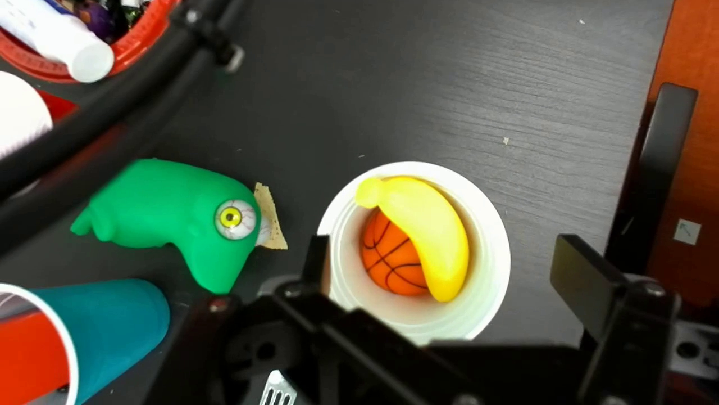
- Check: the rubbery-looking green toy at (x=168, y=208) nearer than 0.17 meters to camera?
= No
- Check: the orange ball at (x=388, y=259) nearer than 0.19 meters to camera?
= No
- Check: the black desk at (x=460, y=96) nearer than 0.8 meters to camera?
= Yes
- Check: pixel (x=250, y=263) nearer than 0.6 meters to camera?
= Yes
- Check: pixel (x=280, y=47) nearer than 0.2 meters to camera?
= No
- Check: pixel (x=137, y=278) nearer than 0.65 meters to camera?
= Yes
